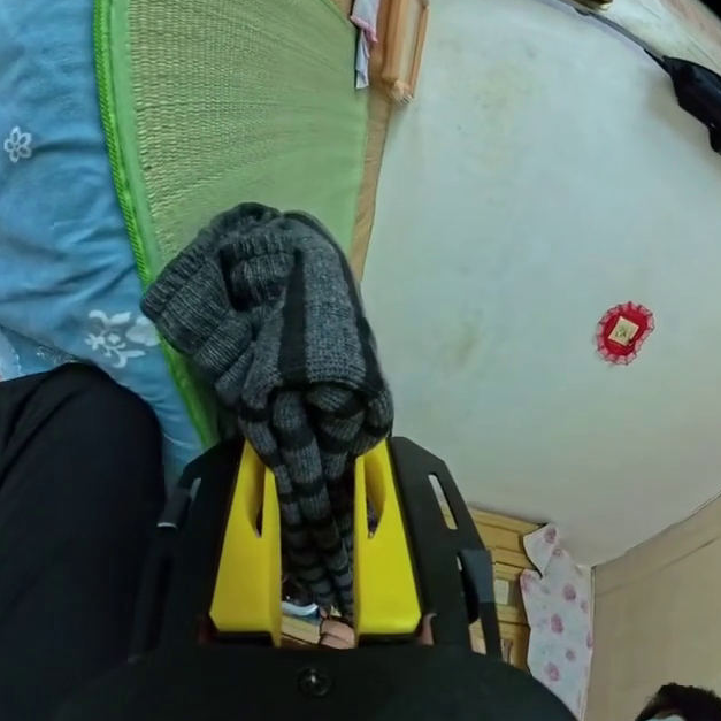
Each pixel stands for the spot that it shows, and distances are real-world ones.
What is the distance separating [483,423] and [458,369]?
0.987 feet

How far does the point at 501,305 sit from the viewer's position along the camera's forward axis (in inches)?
42.07

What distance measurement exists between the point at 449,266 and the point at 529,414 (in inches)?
27.38

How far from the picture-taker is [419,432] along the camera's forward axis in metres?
1.51

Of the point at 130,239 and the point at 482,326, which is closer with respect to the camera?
the point at 130,239

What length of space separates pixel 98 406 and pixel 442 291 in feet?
3.50

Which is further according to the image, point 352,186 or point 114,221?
point 352,186

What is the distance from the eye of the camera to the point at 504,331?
3.667ft

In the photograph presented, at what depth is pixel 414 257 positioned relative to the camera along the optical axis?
107.2 centimetres

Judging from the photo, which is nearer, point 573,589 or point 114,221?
point 114,221

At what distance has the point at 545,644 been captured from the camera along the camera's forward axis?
1.06 m

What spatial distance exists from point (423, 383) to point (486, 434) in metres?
0.39

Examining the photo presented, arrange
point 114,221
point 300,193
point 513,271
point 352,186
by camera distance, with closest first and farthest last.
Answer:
point 114,221 → point 300,193 → point 352,186 → point 513,271

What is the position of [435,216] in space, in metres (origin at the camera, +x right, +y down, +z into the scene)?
(0.236, -0.453, 0.976)

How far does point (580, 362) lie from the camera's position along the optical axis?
3.503 ft

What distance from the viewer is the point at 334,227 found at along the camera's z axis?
617mm

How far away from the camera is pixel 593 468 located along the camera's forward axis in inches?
49.71

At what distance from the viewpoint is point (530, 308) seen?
1.04 m

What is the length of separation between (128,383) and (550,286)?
1.14 m

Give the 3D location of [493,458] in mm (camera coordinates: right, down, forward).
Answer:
(654, 439, 1450)

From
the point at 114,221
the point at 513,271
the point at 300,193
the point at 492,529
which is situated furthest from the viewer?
the point at 492,529

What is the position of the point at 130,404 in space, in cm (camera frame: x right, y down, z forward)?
(-18.5, 2.7, 21.9)

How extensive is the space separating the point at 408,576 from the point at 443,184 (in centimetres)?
105.7
